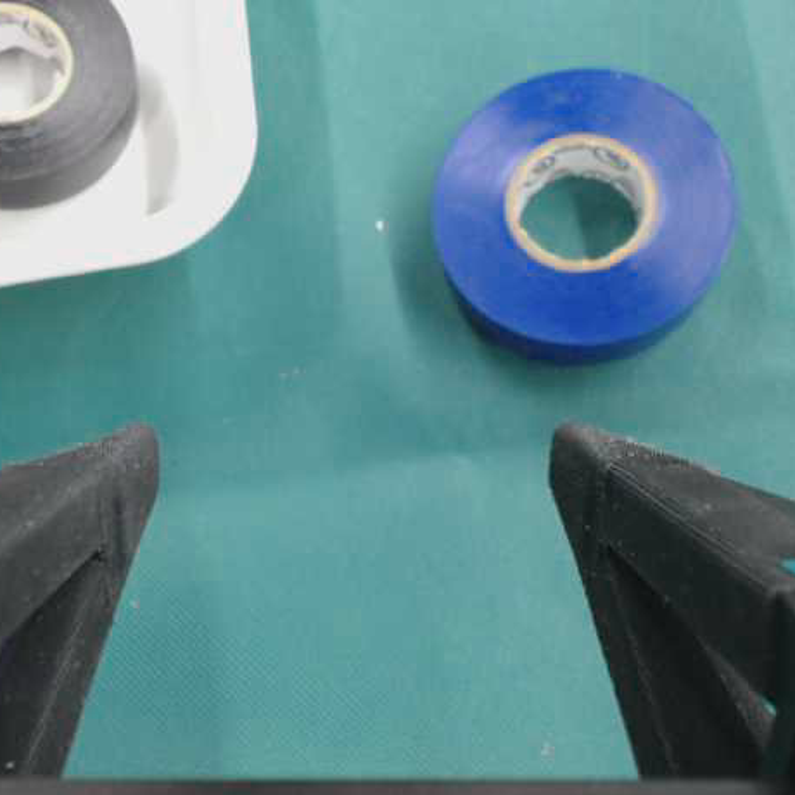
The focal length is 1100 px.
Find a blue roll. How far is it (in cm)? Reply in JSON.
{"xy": [612, 128], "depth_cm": 27.9}
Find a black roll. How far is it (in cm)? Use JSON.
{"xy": [28, 163], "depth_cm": 29.2}
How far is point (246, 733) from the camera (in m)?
0.273
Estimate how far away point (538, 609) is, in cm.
27.0
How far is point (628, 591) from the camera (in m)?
0.137
